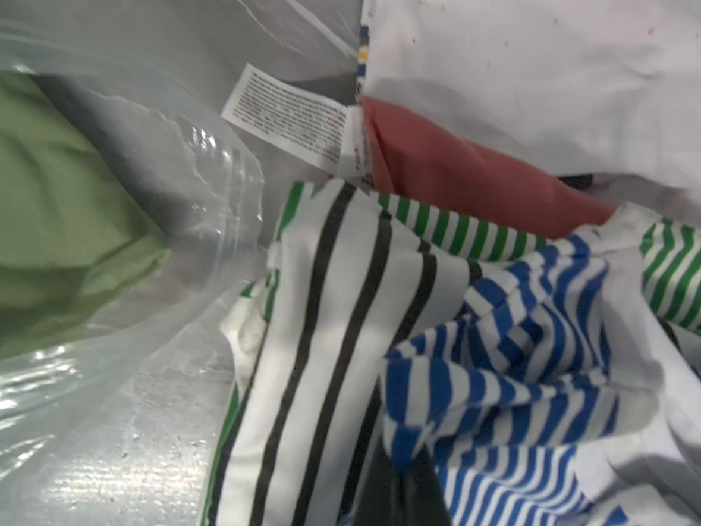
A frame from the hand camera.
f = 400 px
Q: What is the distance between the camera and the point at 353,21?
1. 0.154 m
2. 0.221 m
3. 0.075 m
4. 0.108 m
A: 2
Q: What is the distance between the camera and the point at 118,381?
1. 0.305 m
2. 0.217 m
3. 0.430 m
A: 2
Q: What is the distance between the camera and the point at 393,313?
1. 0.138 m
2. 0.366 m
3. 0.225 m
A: 1
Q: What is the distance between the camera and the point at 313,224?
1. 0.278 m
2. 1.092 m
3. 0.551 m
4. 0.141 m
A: 4
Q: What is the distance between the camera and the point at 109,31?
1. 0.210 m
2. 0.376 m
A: 1
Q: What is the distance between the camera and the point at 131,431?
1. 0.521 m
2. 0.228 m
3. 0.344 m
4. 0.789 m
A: 2
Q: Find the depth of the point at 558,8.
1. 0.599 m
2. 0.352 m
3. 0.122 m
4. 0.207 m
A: 4
